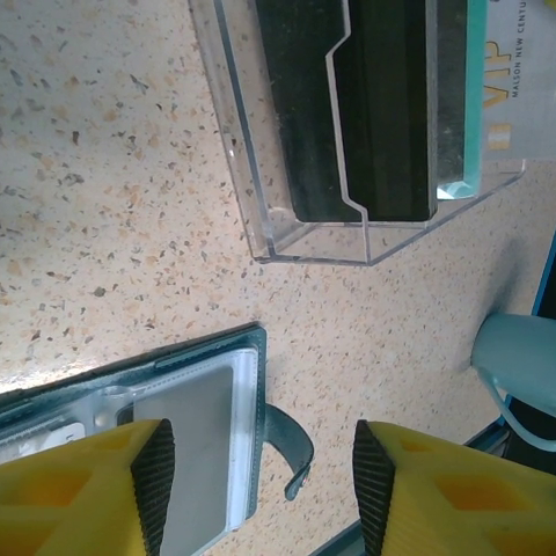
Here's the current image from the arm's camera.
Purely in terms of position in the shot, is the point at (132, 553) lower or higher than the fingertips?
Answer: lower
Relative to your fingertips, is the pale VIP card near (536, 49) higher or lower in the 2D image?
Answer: higher
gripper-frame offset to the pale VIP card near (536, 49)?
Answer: 101 millimetres right, 73 millimetres up, 121 millimetres forward
